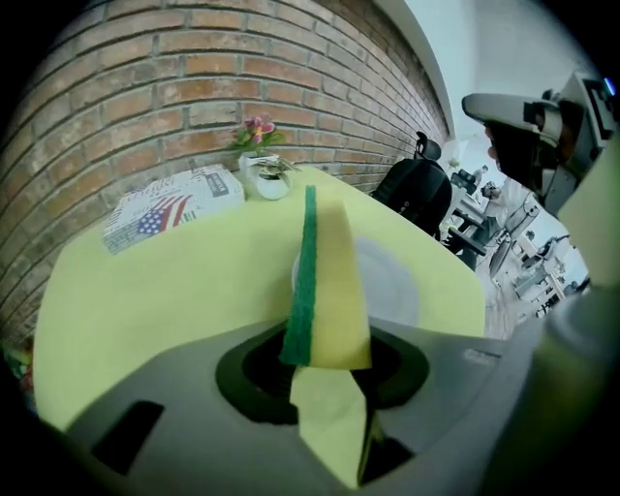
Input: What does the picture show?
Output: A gripper holds a yellow and green sponge above a table with a yellow-green top, beside a brick wall, with a white plate, a box and a small flower pot on the table.
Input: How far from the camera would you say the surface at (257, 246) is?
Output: 182 mm.
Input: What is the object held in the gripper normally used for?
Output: Scrubbing and washing dishes
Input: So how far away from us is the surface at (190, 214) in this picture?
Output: 189 mm.
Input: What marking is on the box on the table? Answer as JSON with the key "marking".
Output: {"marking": "American flag design"}
